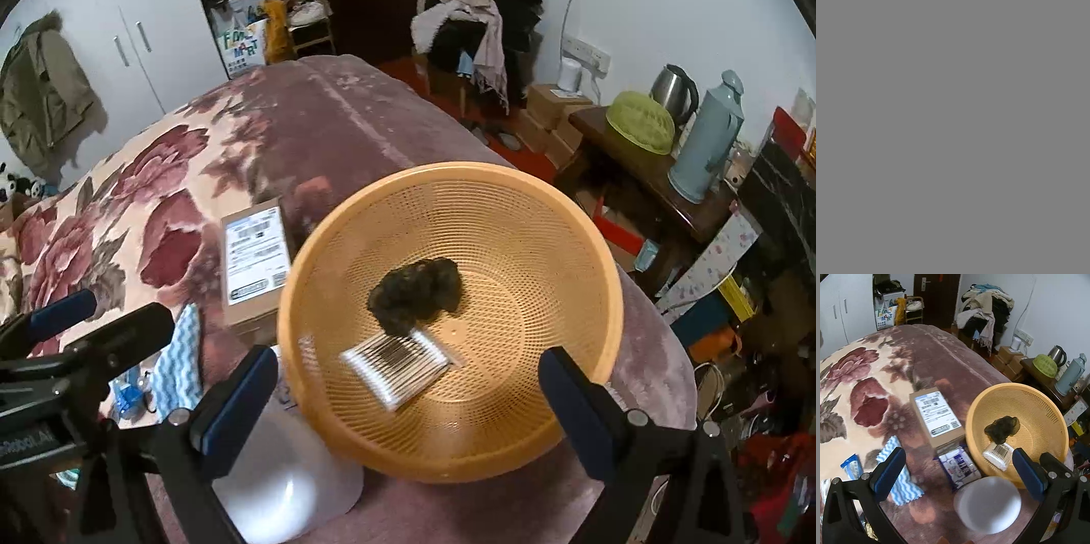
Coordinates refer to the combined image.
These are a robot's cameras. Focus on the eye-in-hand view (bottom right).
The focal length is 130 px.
**Question:** Please tell me the depth of the white round pad pack at (987, 498) as seen from the camera. Tell me briefly.
**Answer:** Somewhere near 14.7 cm.

**Question:** Please report the distance between the lens and the shipping label at (938, 415). Answer in a sentence.
**Answer:** That's 31.2 cm.

**Question:** Tell me the distance between the camera and the spot at pixel (940, 501). Answer in a sentence.
**Answer:** It's roughly 24.3 cm from the lens.

**Question:** Depth difference? the spot at pixel (1041, 395) vs. the spot at pixel (983, 465). Answer in a sentence.
**Answer:** It's 9.0 cm farther away.

**Question:** Depth to the purple-white packet at (959, 465), please. Tell me briefly.
**Answer:** Looks like 28.8 cm.

**Question:** How far is it from the shipping label at (938, 415) over to the spot at pixel (1041, 395)? Answer in a sentence.
**Answer:** I'd say 29.9 cm.

**Question:** Which one is more distant from the lens: the spot at pixel (901, 460) or the spot at pixel (946, 443)? Tell me briefly.
**Answer:** Probably the spot at pixel (946, 443).

**Question:** For this image, determine the depth of the spot at pixel (1001, 515). Tell me briefly.
**Answer:** Roughly 12.9 cm from the viewpoint.

